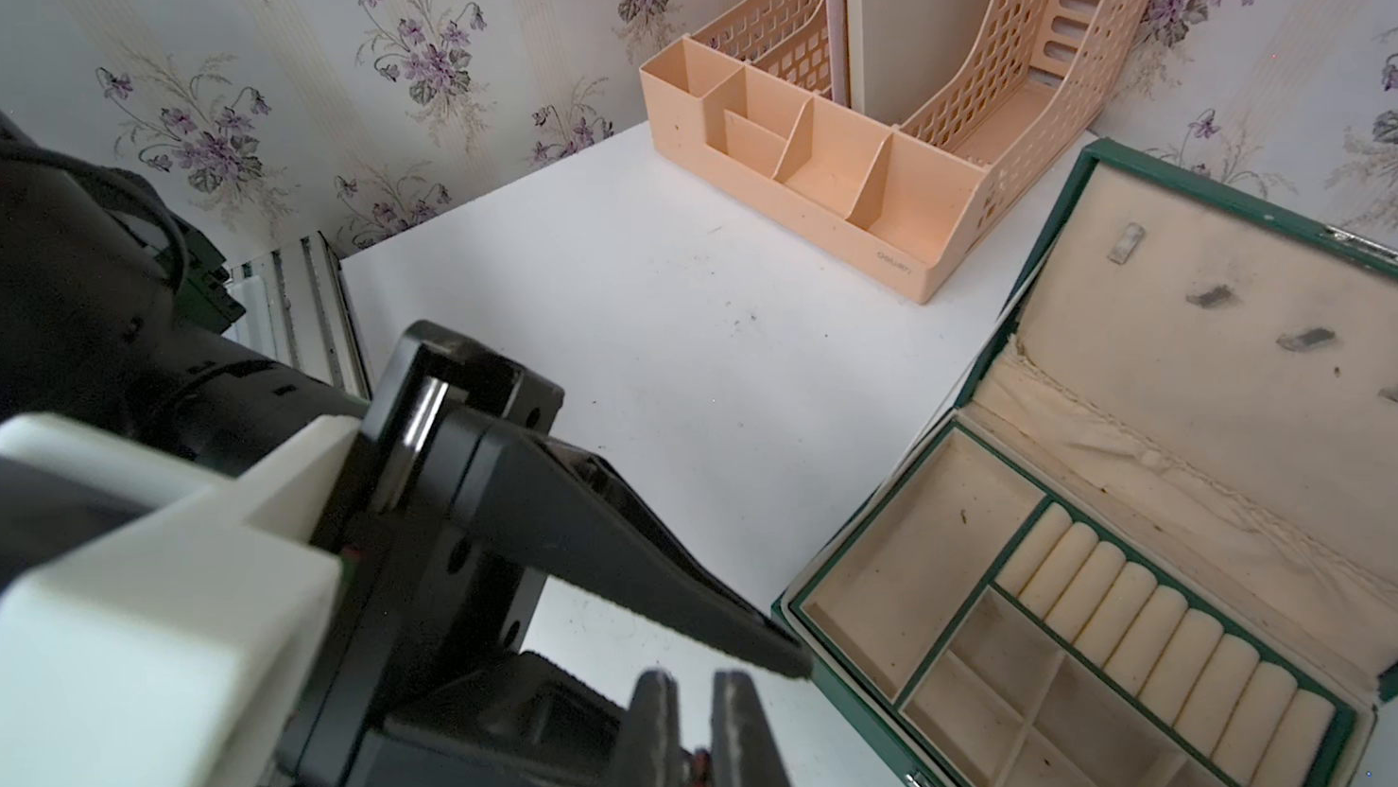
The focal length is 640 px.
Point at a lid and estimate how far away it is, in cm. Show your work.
Position in the image: (1322, 407)
Endpoints: (1208, 590), (1379, 247)
Apparent size = √((1379 − 1208)² + (590 − 247)²) = 383 px
True size ≈ 17.7 cm
Distance from the camera = focal length × true size / apparent size = 640 × 17.7 / 383 = 29.6 cm
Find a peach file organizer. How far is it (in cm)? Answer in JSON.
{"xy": [894, 194], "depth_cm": 55.4}
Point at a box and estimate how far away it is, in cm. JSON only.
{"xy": [1240, 490], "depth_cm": 32.9}
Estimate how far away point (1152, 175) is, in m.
0.31
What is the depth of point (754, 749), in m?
0.07
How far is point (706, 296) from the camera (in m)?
0.56
